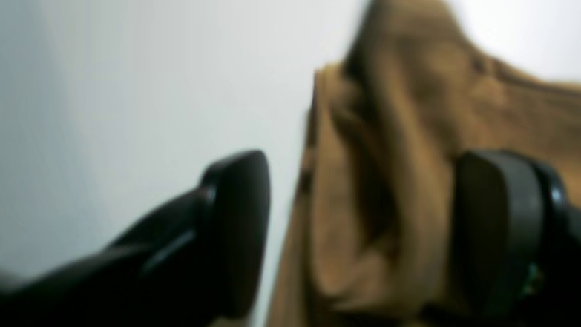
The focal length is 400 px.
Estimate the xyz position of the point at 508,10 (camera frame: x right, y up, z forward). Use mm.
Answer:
(79, 56, 140)

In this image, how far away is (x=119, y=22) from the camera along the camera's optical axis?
6.35 inches

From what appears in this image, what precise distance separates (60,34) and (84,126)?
0.118 feet

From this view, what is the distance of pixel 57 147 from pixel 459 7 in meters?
0.149

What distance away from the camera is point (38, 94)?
163 mm

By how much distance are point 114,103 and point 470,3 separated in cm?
13.1

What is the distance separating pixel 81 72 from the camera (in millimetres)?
161

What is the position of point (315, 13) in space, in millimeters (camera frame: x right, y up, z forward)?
(10, 52, 148)

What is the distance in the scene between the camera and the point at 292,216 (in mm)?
122

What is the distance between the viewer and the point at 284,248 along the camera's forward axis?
0.119 metres

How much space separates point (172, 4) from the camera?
158 mm

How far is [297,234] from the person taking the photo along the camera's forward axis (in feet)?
0.392

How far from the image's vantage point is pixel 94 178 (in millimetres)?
151

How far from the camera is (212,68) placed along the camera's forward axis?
0.493ft

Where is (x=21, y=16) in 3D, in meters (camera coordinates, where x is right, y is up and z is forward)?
(-0.095, 0.052, 0.171)

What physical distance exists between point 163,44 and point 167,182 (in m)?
0.049

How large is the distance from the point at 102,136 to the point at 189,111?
1.24 inches

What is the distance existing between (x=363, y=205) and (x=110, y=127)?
9.3cm
